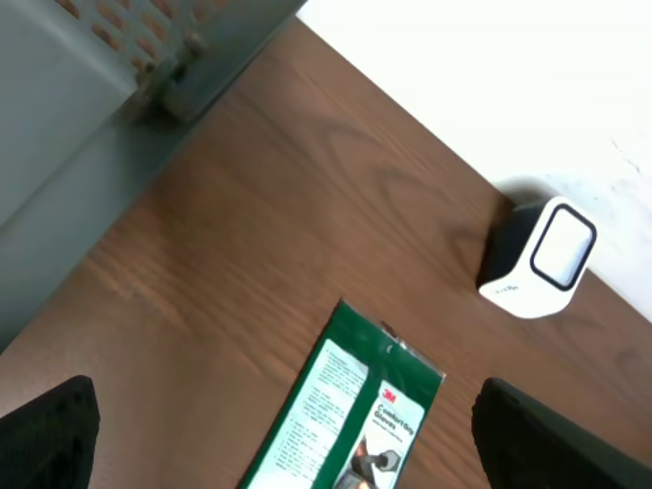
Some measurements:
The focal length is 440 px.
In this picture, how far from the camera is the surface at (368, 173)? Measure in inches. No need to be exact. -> 19 in, roughly.
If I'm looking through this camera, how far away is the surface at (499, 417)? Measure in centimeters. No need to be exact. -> Roughly 9 cm.
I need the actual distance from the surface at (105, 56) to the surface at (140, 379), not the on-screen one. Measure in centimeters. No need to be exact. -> My estimate is 27 cm.
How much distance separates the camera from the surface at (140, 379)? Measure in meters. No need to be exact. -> The surface at (140, 379) sits about 0.33 m away.
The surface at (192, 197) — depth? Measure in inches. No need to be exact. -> Roughly 15 in.
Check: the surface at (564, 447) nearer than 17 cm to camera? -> Yep.
